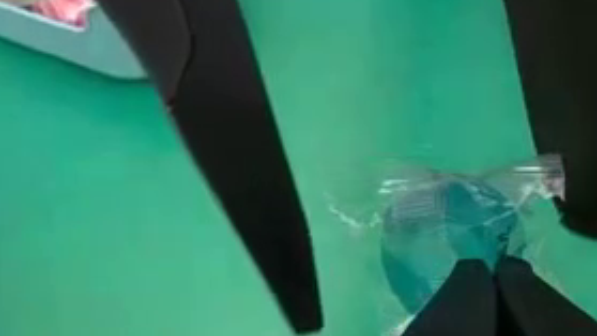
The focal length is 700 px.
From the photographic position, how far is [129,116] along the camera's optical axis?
1.209 feet

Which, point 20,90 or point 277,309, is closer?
point 277,309

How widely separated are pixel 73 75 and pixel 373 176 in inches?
6.79

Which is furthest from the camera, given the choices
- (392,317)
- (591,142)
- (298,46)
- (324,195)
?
(298,46)

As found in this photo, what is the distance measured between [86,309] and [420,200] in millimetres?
221

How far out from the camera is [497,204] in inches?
4.23

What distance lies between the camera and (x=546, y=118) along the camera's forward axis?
0.107 meters

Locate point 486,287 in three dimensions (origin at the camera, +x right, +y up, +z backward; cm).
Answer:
(2.5, -1.6, -8.9)

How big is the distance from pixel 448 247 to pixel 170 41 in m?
0.056

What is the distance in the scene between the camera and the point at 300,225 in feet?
0.293

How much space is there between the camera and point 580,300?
0.922 ft

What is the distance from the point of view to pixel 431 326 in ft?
0.254

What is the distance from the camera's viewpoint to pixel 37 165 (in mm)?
350

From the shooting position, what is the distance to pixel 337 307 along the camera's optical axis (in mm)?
289

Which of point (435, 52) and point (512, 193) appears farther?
point (435, 52)

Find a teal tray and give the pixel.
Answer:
(116, 46)

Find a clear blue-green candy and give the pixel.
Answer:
(452, 217)

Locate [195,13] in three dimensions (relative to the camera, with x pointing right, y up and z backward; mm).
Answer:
(-11, 17, -79)
